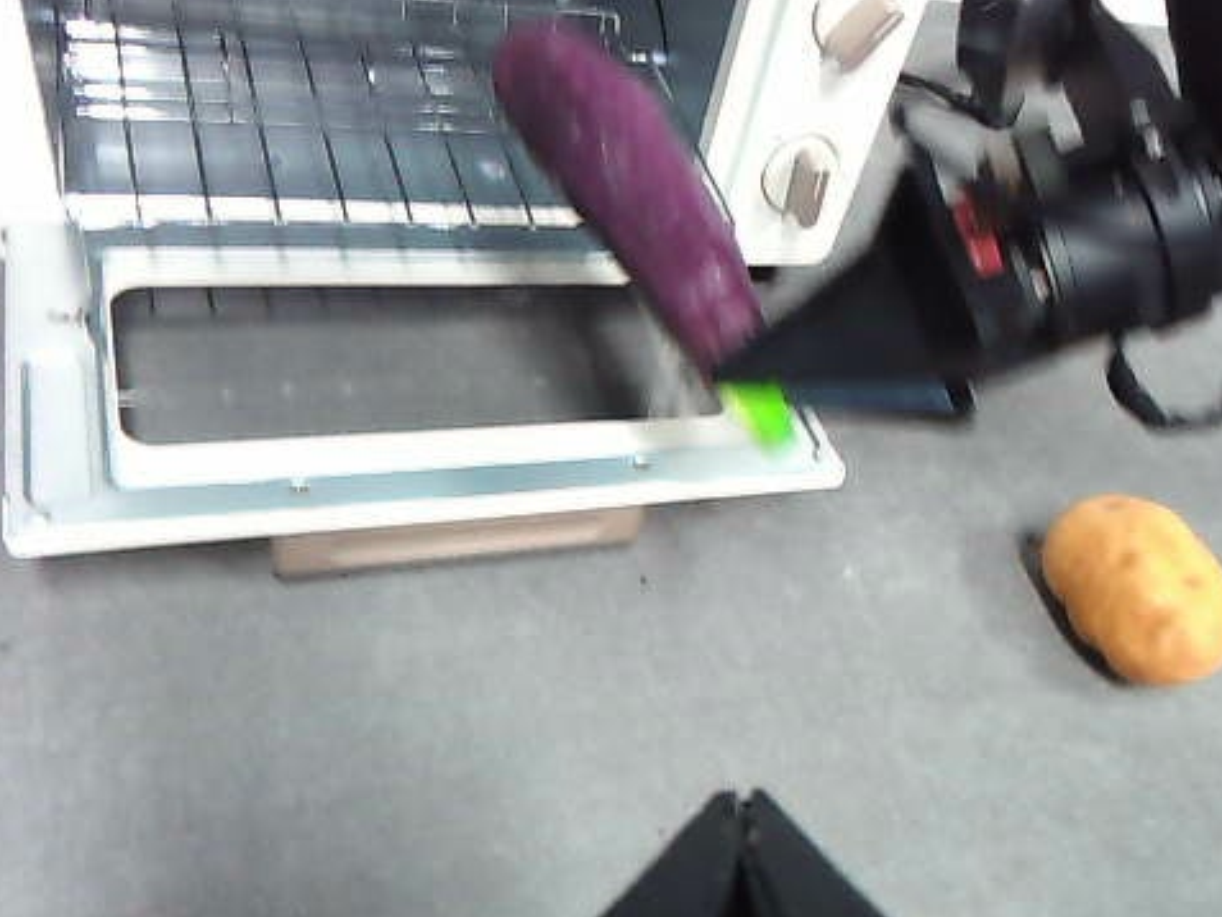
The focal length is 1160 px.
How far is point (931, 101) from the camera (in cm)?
78.9
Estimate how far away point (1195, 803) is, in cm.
46.9
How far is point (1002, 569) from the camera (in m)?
0.523
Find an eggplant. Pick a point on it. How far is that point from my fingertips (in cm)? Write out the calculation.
Where the fingertips would meet: at (748, 874), depth ≈ 12.3 cm
Eggplant: at (631, 188), depth ≈ 36.7 cm
Ahead = object depth - fingertip depth = 36.7 - 12.3 = 24.4 cm
Right of the fingertips ≈ -3.5 cm
Down from the fingertips ≈ -15.8 cm
Straight-line distance = √(ahead² + right² + down²) = √(24.4² + (-3.5)² + (-15.8)²) = 29.3 cm
